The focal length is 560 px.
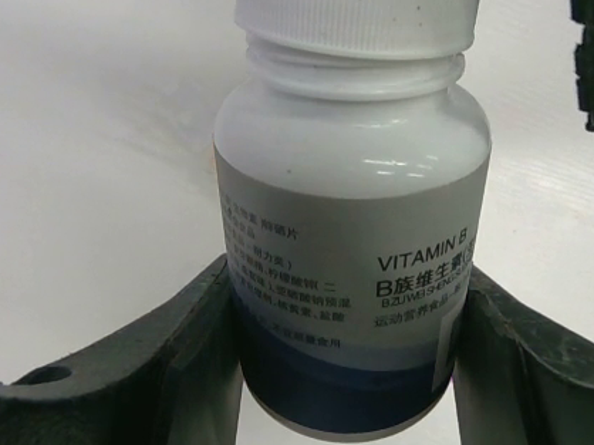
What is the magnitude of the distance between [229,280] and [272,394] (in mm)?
27

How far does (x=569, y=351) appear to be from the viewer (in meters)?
0.08

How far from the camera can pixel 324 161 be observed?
0.08m

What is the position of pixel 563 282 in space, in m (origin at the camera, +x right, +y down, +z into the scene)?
(0.153, 0.035, 0.307)

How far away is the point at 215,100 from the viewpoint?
13.36 inches

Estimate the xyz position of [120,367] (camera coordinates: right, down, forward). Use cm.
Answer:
(-2.4, 2.0, 8.1)

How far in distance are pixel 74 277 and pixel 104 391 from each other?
284 millimetres

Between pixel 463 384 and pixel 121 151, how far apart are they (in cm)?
27.2

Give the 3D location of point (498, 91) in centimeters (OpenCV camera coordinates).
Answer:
(12.2, -8.0, 32.6)

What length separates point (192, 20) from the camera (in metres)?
0.35

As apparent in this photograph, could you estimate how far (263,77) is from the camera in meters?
0.09

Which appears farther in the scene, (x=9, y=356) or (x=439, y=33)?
(x=9, y=356)

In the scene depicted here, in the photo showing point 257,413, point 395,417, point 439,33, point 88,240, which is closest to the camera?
point 439,33

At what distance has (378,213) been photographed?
0.277ft

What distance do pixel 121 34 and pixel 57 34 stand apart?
3.9 centimetres

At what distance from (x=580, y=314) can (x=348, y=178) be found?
0.906ft

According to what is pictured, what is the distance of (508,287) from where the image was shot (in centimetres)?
31.0

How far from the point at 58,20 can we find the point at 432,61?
336mm

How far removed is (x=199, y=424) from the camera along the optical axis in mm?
102

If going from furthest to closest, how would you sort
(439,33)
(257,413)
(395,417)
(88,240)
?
(88,240) > (257,413) > (395,417) > (439,33)

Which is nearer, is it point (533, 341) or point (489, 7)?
point (533, 341)

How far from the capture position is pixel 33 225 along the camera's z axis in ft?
1.11

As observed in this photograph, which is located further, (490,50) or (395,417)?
(490,50)
